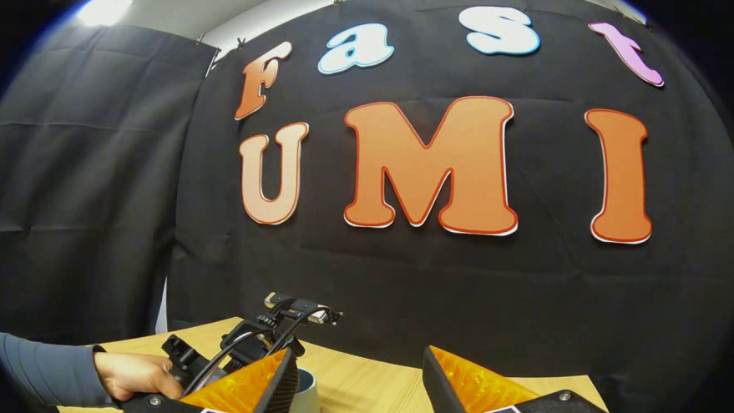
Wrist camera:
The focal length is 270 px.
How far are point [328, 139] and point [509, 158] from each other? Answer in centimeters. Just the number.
43.8
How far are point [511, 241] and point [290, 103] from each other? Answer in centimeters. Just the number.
75.9
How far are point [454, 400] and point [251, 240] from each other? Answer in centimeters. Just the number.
82.5
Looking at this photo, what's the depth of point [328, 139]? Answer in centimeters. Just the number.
67.8
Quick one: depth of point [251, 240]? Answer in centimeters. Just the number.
79.5
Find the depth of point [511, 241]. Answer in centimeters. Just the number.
45.5
